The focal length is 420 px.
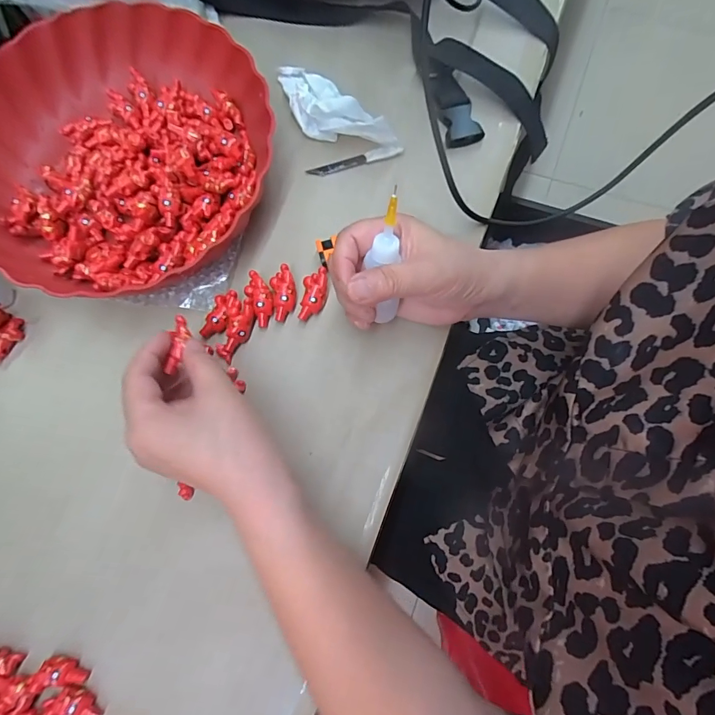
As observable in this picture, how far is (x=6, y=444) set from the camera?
1.120 feet

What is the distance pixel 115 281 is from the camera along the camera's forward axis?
326mm

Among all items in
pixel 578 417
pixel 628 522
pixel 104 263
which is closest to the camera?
pixel 628 522

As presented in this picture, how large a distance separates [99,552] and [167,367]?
15.6cm

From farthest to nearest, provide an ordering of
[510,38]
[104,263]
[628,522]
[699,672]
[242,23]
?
1. [242,23]
2. [510,38]
3. [104,263]
4. [628,522]
5. [699,672]

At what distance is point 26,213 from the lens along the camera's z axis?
34.3 cm

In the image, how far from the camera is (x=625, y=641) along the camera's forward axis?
6.96 inches

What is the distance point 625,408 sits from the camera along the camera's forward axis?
22.4cm

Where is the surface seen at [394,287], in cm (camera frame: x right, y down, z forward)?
(2.3, -4.0, 24.7)

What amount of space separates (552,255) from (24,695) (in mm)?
476

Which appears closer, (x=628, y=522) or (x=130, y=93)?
(x=628, y=522)

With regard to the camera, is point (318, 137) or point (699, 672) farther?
point (318, 137)

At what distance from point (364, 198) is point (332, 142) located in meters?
0.056

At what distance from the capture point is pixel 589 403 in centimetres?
24.6

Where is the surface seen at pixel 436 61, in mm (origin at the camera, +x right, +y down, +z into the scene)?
(69, -254, 372)

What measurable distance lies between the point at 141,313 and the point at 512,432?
1.089 ft

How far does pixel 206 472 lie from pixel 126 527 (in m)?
0.138

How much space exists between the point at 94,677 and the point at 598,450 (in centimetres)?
36.1

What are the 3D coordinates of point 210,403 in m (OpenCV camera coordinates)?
(-0.086, 0.028, 0.248)

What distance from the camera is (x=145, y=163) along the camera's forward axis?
0.363m

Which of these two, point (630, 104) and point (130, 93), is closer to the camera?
point (130, 93)

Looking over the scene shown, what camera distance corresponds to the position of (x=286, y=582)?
0.223 m

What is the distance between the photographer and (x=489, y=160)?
0.368 m
